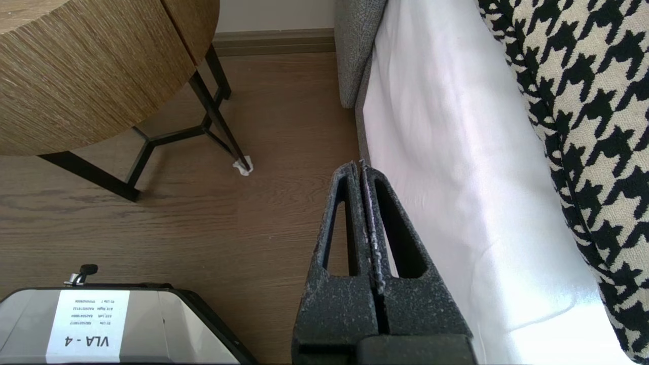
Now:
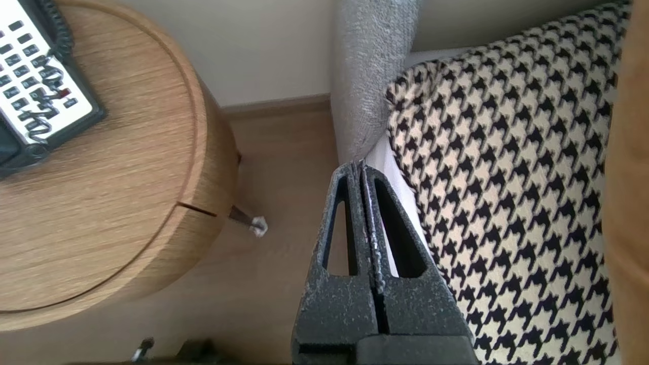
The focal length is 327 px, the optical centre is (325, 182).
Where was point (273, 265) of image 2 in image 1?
[256, 209]
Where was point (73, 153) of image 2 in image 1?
out of view
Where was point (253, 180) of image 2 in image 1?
[242, 117]
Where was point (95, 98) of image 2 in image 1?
out of view
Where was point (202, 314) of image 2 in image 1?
[165, 260]
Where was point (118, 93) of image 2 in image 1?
out of view
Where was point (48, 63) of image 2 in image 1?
out of view
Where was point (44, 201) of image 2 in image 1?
out of view
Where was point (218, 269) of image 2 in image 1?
[191, 210]
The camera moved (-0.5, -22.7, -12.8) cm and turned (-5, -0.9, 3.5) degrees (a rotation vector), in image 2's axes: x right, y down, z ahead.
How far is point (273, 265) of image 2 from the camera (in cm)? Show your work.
In image 1: (256, 209)
Lens distortion: small
Without the rotation = (256, 209) rotated by (5, 0.9, -3.5) degrees = (263, 184)
Parallax in y = 184 - 265 = -81 px
Pixels from centre = 184 - 182 = 2 px
Depth = (focal length * move down - pixels from centre * move ahead) / parallax = (327 * (-22.7) - 2 * (-12.8)) / (-81) = (-7422.9 - (-25.6)) / (-81) = -7397.3 / (-81) = 91.3 cm
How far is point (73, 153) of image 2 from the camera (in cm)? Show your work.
In image 1: out of view, so can't triangulate
Depth ≈ 39.0 cm
